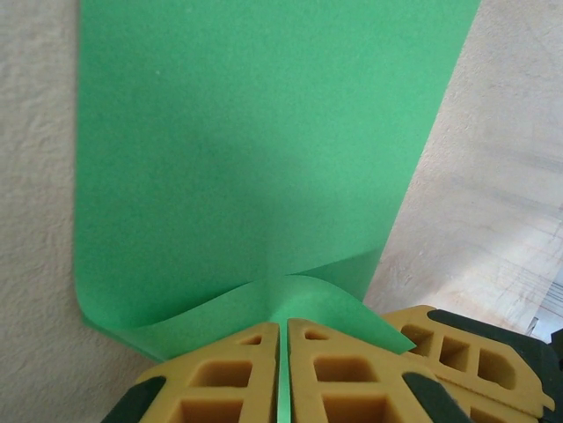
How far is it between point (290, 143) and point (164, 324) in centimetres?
4.8

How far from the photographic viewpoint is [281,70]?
0.071 meters

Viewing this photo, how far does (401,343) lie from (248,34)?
10.3 centimetres

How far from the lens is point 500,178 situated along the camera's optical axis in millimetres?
182

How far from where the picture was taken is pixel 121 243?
0.212 ft

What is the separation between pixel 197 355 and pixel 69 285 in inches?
1.14

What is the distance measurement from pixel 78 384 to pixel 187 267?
32 mm

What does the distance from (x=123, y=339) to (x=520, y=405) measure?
107 millimetres

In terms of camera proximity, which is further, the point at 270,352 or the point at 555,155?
the point at 555,155

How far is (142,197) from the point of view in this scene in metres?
0.064

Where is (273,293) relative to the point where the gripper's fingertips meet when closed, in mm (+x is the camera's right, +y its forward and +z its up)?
(-2, 0, 11)

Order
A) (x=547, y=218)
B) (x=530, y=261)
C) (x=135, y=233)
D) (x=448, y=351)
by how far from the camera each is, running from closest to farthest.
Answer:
(x=135, y=233) → (x=448, y=351) → (x=547, y=218) → (x=530, y=261)

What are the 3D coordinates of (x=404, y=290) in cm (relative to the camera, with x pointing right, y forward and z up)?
(5.9, 15.9, -3.8)

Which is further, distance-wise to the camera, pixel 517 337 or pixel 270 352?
pixel 517 337

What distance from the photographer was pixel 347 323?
0.111 meters

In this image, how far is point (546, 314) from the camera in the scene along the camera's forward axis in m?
0.582

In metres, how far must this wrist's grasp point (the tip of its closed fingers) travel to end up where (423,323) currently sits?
0.057

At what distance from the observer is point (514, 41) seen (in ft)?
0.430

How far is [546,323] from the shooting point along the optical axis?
0.597 meters

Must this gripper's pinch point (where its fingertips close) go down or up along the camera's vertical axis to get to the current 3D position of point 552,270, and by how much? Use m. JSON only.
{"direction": "down", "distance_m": 0.049}

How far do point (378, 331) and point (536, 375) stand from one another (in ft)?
0.154

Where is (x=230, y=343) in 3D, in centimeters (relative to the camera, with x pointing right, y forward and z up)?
(-1.1, 7.7, -3.0)

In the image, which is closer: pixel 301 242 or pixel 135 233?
pixel 135 233

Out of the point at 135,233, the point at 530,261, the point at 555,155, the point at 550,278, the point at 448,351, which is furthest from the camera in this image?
the point at 550,278

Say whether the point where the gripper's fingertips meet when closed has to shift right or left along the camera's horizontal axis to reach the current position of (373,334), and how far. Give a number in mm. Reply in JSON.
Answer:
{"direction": "right", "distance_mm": 32}

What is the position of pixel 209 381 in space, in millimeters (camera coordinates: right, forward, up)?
(-14, 72, -36)

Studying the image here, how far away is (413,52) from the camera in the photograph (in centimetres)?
9.4
